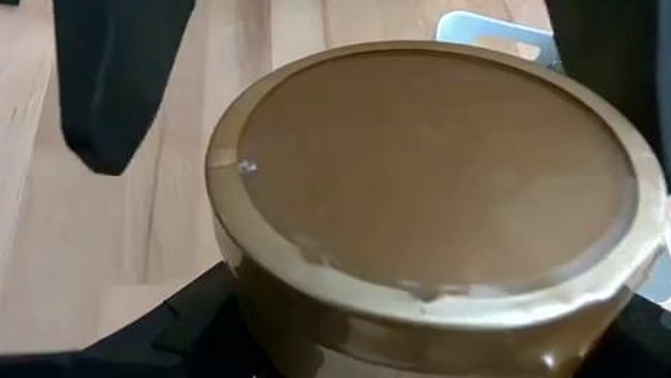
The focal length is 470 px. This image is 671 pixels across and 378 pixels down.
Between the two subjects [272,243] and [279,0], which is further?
[279,0]

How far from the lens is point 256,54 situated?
351mm

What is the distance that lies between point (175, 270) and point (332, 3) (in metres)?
0.254

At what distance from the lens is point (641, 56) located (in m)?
0.073

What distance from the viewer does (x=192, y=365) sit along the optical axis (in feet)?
0.197

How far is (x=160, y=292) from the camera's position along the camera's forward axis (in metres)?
0.264

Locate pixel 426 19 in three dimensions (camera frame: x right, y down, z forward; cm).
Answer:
(8.3, -15.4, 42.0)

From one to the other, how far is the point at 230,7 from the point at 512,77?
1.095ft

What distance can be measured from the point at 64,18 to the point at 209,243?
22.6 centimetres

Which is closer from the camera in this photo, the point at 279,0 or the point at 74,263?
the point at 74,263

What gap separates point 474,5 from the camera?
1.467 feet

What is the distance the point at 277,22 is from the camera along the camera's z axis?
0.369 meters

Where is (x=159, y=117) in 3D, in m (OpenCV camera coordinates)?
(-0.114, -0.046, 0.308)

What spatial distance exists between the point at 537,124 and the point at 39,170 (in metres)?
0.288

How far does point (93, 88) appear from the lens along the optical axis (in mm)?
66

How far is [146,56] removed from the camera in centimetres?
8.4

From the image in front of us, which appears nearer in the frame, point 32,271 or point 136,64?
point 136,64

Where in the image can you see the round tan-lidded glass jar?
[433,234]
